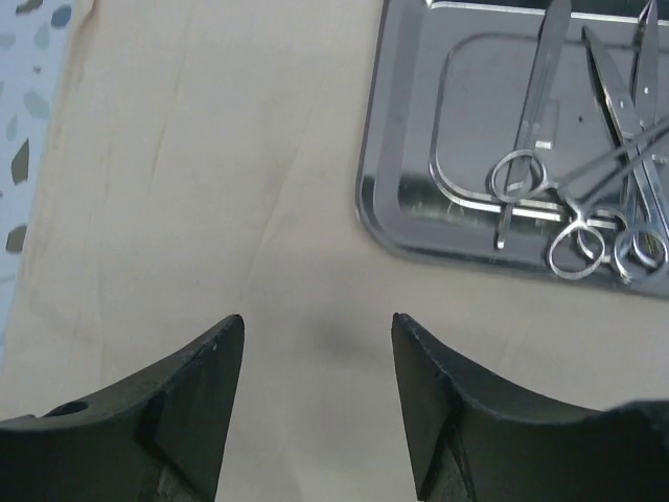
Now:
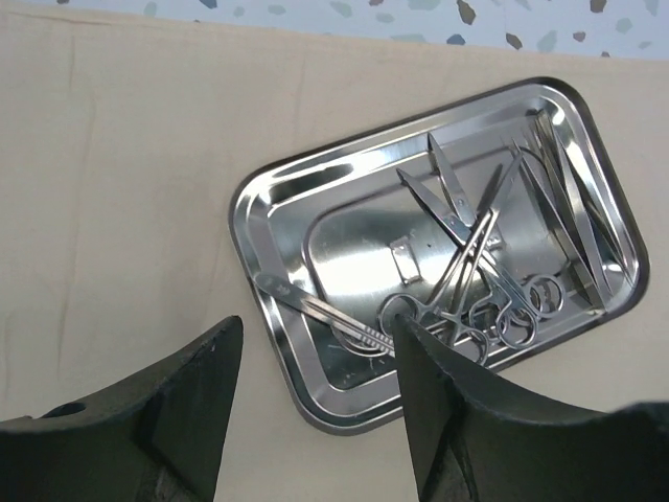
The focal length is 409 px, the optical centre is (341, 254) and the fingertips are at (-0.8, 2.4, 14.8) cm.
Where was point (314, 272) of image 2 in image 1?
[441, 96]
